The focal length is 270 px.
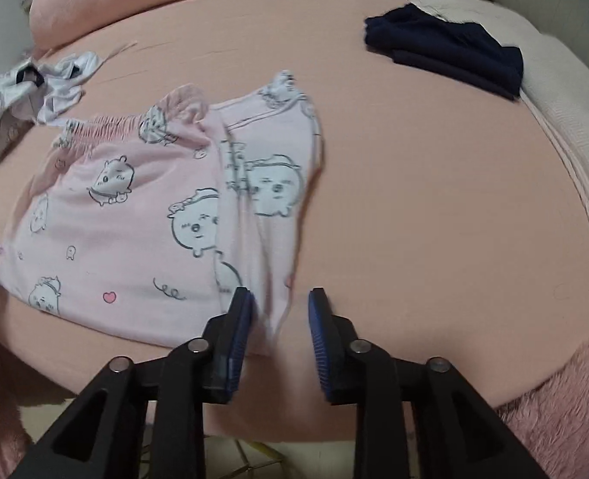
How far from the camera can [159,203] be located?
0.487ft

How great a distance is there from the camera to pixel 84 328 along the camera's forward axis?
0.122 meters

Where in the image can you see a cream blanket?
(573,141)

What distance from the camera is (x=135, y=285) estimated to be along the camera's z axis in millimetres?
127

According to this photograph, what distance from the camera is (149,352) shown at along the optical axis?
0.119m

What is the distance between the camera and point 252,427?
105mm

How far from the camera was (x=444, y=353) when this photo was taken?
118 millimetres

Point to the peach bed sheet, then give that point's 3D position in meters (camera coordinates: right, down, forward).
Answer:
(430, 206), at (0.090, -0.021, 0.157)

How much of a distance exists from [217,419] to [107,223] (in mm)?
136

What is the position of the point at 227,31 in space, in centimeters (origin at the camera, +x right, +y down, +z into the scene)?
(-9.8, -31.7, 30.5)

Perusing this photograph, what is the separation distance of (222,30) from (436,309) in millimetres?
446

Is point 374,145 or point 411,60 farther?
point 411,60

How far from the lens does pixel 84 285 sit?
0.127 meters

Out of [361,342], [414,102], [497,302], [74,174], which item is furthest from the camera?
[414,102]

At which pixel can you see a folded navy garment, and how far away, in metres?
(447, 48), 0.222 metres

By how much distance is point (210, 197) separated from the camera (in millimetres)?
146

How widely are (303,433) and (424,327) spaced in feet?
0.269

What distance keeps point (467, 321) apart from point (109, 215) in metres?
0.232

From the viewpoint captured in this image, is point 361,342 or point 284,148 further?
point 284,148

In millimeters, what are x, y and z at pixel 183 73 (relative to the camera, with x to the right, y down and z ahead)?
(-128, -194, 246)
